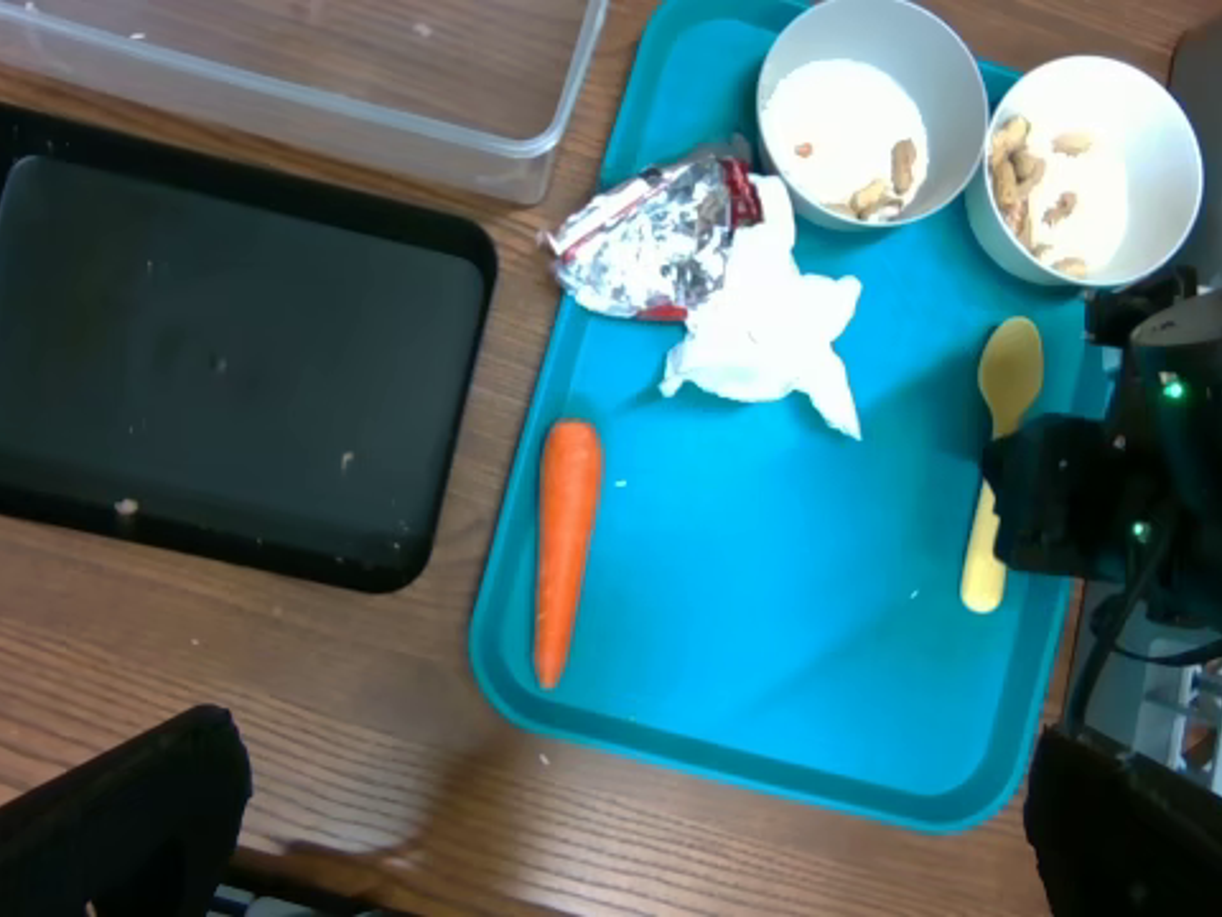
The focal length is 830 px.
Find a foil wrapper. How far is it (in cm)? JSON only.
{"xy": [645, 243], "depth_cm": 41.3}
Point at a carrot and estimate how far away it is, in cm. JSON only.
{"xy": [571, 462], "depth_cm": 40.8}
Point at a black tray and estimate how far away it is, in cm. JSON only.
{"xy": [169, 357], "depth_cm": 41.9}
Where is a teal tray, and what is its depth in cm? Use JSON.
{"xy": [793, 671], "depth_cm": 44.0}
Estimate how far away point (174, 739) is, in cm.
8.2
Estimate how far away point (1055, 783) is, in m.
0.090
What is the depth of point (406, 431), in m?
0.428
